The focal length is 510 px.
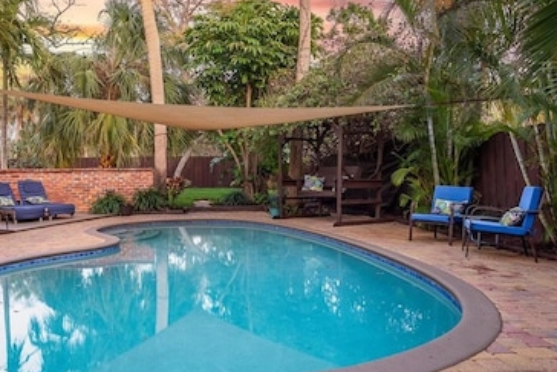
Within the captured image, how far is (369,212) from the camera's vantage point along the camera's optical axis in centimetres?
1165

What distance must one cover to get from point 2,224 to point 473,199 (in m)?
8.23

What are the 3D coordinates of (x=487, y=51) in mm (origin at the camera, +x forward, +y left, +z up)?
(6698, -2546, 1674)

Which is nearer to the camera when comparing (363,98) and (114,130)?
(363,98)

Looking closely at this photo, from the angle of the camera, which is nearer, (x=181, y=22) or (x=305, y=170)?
(x=305, y=170)

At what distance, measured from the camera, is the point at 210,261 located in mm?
7527

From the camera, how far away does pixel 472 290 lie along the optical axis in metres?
4.75

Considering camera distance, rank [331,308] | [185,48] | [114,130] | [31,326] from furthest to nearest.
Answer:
[185,48]
[114,130]
[331,308]
[31,326]

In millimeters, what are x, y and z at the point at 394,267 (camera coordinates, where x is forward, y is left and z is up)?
(6551, -1386, -992)

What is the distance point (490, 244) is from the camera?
767 cm

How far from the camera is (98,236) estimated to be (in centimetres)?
816

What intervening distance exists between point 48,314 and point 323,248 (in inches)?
183

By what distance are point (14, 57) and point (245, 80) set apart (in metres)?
5.56

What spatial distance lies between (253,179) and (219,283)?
7.56 metres

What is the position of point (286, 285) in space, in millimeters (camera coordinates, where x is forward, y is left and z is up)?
(6189, -78, -1181)

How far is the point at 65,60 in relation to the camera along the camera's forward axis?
12956 millimetres

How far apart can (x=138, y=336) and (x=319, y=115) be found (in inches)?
151

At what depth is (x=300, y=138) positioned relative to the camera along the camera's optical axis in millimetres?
11644

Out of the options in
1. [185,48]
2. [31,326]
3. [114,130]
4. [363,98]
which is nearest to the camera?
[31,326]

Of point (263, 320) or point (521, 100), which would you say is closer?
point (263, 320)

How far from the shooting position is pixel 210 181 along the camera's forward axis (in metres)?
19.7

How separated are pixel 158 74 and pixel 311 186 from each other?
436 centimetres

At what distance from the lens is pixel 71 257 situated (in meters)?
6.80
